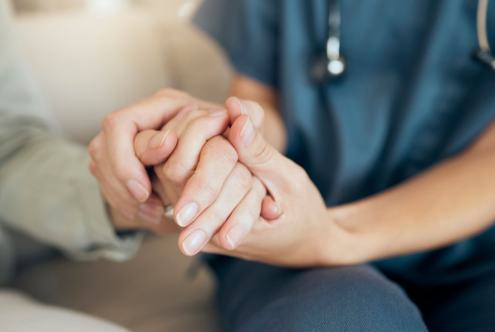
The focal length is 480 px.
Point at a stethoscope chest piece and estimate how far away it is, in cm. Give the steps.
Position in the image: (327, 69)
Edges: (311, 73), (345, 64)
Size in pixels = √((345 − 311)² + (73 − 64)²) = 35 px
True size ≈ 2.8 cm
Depth = focal length × true size / size in pixels = 480 × 2.8 / 35 = 38.4 cm
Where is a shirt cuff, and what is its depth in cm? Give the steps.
Position in the image: (102, 226)
Edges: (83, 163), (118, 261)
Size in pixels = √((118 − 83)² + (261 − 163)²) = 104 px
True size ≈ 7.8 cm
Depth = focal length × true size / size in pixels = 480 × 7.8 / 104 = 36.0 cm
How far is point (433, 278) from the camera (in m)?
0.363
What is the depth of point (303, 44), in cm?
40.6
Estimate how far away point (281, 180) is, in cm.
26.9
